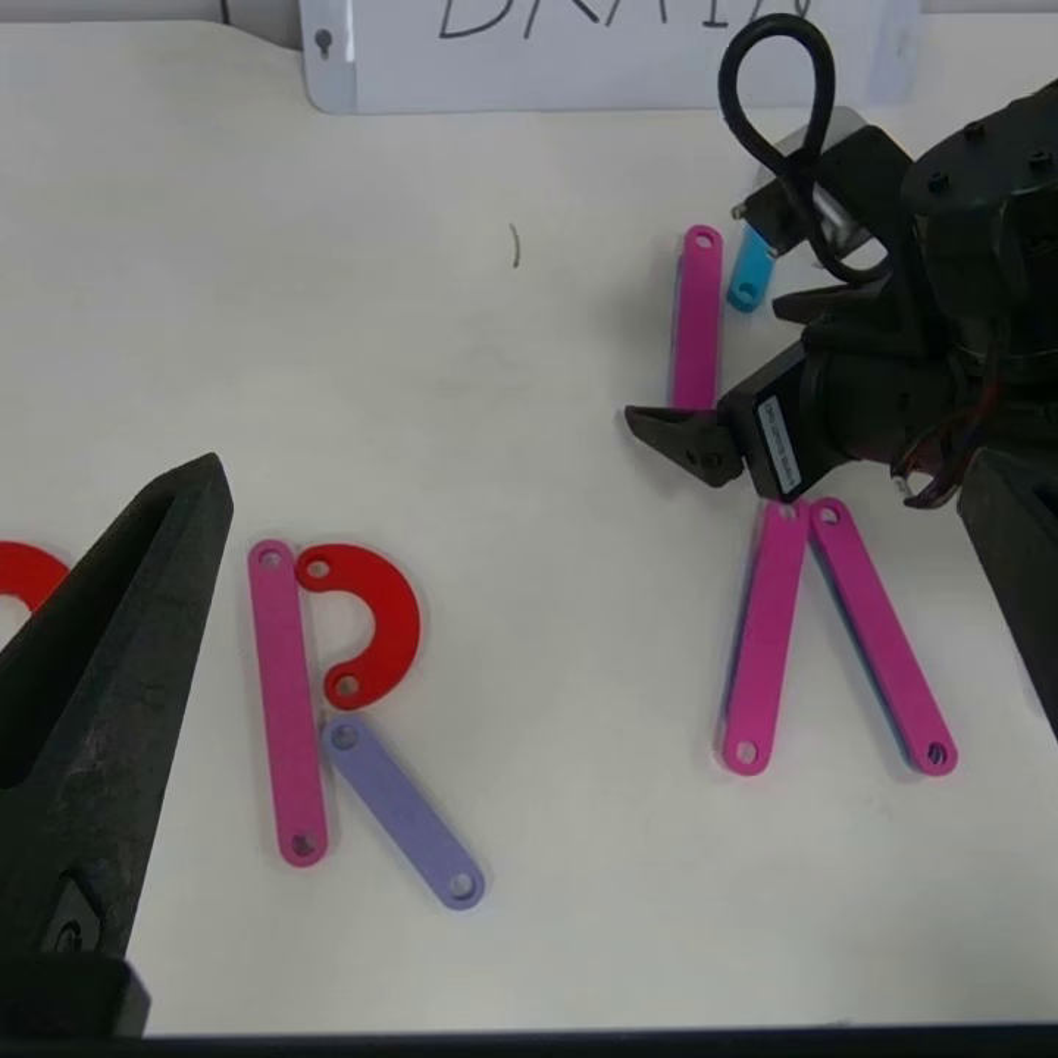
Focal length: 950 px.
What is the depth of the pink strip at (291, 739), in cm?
37.5
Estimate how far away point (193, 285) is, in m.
0.448
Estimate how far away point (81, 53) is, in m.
0.499
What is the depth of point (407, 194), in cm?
49.4
